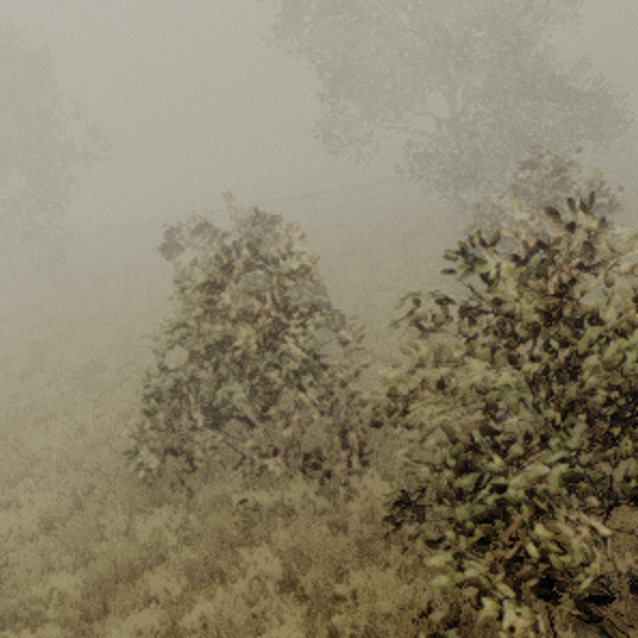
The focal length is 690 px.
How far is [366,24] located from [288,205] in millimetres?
20290

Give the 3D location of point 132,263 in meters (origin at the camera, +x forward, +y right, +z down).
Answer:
(28.91, -8.12, -2.49)

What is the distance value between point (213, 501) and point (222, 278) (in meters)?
2.90

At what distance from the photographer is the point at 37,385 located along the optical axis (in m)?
14.9

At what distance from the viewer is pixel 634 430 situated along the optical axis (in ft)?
18.6

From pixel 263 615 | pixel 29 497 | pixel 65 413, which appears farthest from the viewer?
pixel 65 413

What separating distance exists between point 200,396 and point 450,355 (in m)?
4.42

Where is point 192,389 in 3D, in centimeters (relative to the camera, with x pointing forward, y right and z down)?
(955, -177, 90)

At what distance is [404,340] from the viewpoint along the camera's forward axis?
6349 millimetres

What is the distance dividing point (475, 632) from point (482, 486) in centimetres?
218

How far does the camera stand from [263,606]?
723 centimetres

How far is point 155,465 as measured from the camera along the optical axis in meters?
9.45

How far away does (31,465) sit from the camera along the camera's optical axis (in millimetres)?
11586

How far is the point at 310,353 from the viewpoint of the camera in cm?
873

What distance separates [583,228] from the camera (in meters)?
5.81

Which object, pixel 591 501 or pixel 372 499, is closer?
pixel 591 501

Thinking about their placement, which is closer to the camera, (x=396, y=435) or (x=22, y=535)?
(x=396, y=435)

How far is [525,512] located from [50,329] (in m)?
17.7

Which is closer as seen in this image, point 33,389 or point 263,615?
point 263,615

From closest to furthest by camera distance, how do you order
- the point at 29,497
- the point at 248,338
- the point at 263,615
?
the point at 263,615
the point at 248,338
the point at 29,497

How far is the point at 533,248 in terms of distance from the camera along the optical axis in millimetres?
6937

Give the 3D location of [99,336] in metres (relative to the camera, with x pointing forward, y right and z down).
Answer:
(18.55, -6.03, 0.39)

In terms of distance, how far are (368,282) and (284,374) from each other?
1070 centimetres
